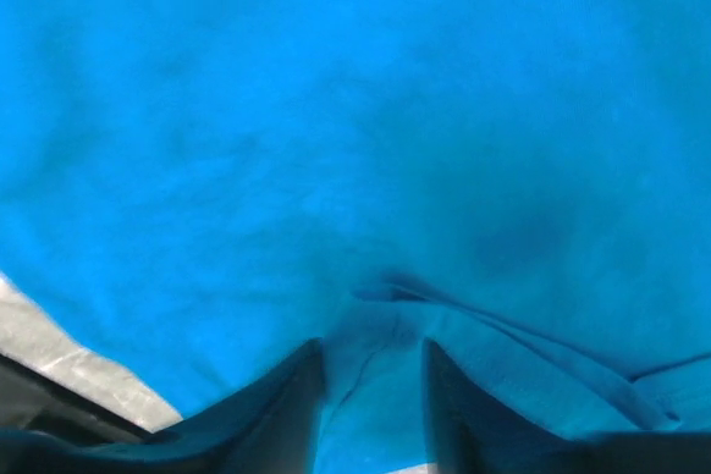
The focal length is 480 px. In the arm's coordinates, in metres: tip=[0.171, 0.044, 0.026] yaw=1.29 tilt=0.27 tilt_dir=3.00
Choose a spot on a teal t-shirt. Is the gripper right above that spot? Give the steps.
Teal t-shirt: pixel (391, 183)
Going straight down, the gripper lands at: (375, 317)
Gap right in the image ≈ 0.005 m
Gap up in the image ≈ 0.046 m
Image right, in the arm's axes = (cos(yaw), sin(yaw)) = (cos(1.29), sin(1.29)) = (0.277, 0.961)
Image up, in the arm's axes = (-sin(yaw), cos(yaw)) = (-0.961, 0.277)
Move = gap right * image right + gap up * image up = 0.005 * (0.277, 0.961) + 0.046 * (-0.961, 0.277) = (-0.043, 0.018) m
Goal = tip + move = (0.171, 0.044) + (-0.043, 0.018) = (0.128, 0.062) m
Length of the move = sqrt((-0.043)^2 + 0.018^2) = 0.047 m
Lined up (within 0.02 m)? 0.047 >= 0.02, so no
